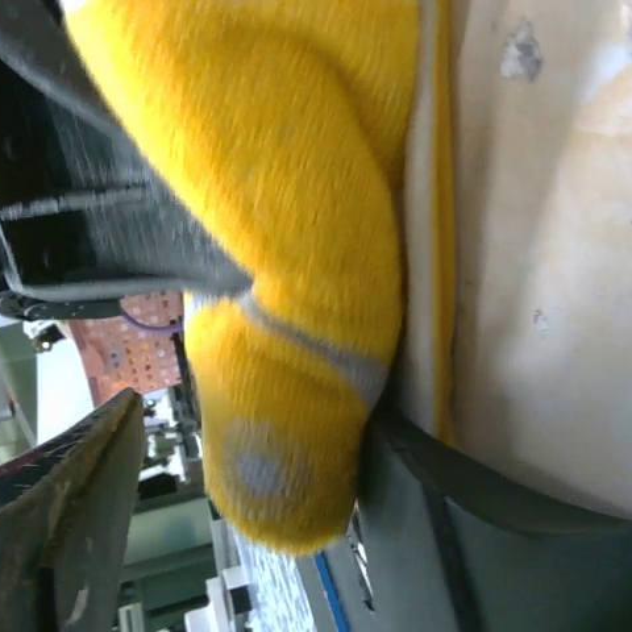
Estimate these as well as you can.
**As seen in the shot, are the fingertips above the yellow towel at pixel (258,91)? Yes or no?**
No.

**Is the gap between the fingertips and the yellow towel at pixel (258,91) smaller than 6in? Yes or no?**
Yes.

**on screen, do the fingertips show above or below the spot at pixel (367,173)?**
Below.

